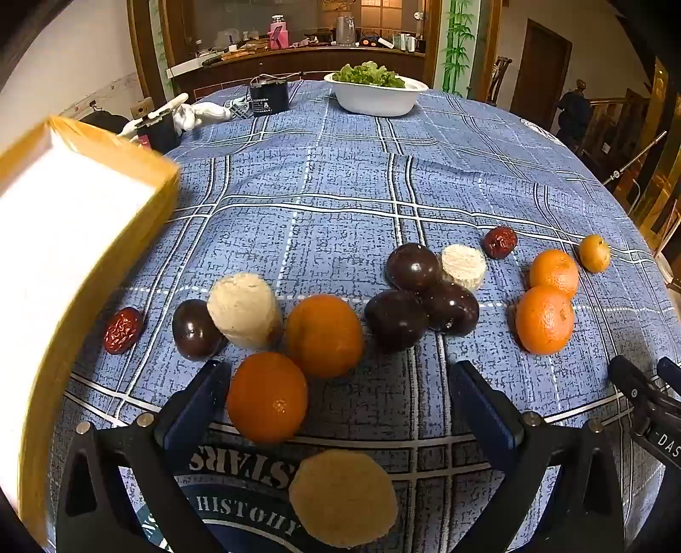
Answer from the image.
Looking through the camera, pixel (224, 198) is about 7.4 in away.
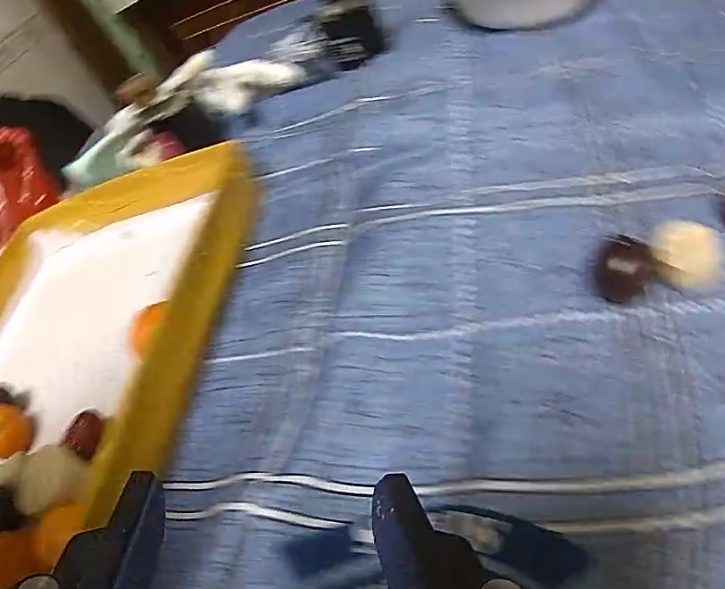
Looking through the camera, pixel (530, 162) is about 11.0 in away.
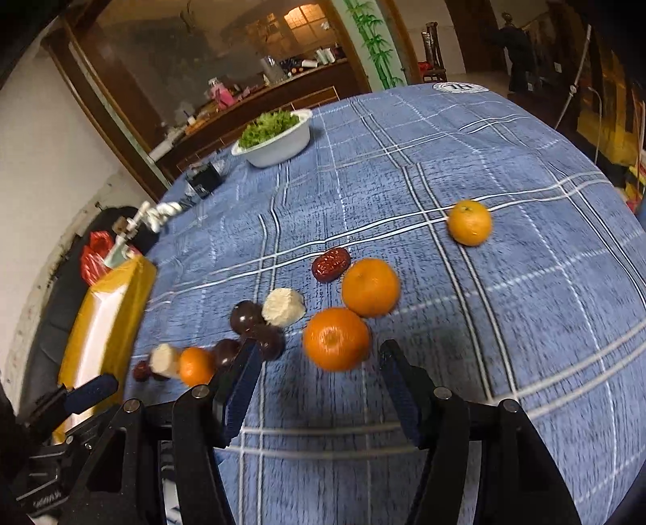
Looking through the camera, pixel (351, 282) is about 5.7 in away.
